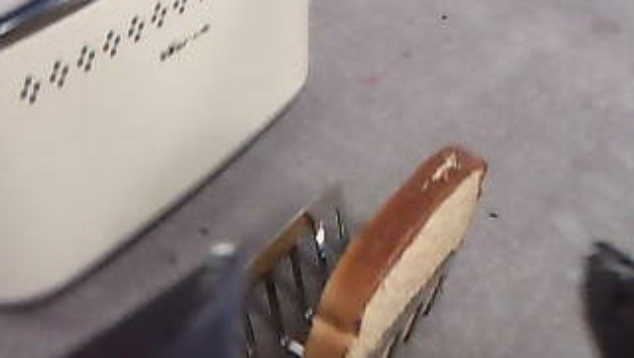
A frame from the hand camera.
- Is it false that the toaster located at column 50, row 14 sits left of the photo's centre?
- no
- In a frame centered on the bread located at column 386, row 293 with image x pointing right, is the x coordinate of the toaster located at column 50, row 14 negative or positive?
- negative
